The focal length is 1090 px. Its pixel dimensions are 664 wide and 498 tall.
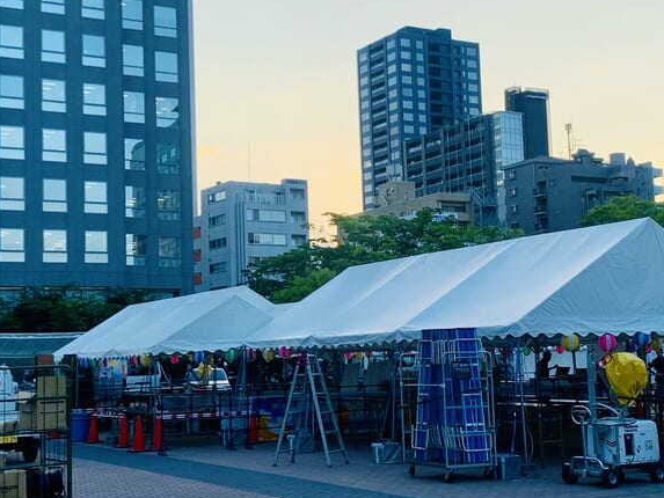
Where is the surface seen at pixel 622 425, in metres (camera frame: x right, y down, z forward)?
(4.26, 2.59, 16.16)

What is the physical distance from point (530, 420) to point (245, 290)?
9982 millimetres

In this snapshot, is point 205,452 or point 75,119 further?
point 75,119

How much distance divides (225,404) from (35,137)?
3906 centimetres

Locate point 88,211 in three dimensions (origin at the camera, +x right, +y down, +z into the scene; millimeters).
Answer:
(-14906, -2305, 66106)

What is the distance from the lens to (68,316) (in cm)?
5712

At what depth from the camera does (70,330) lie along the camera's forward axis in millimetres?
56049

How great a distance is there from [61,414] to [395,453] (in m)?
6.51

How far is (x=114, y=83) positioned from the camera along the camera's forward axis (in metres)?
67.7

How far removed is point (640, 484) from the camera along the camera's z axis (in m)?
16.2

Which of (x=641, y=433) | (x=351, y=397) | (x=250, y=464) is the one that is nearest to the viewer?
(x=641, y=433)

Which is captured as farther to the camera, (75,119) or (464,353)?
(75,119)

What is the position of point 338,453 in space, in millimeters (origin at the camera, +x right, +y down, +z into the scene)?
(135, 4220, 22549)

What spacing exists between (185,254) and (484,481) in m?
53.9

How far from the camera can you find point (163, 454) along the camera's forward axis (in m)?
24.1

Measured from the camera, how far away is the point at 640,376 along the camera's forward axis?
57.0ft

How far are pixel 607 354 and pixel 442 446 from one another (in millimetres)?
3554

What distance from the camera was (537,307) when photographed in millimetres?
16731

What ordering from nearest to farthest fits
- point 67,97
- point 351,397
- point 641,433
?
point 641,433 → point 351,397 → point 67,97

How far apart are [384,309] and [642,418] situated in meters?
5.48

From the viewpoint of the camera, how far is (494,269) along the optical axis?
2010cm

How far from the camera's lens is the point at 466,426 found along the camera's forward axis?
1703cm
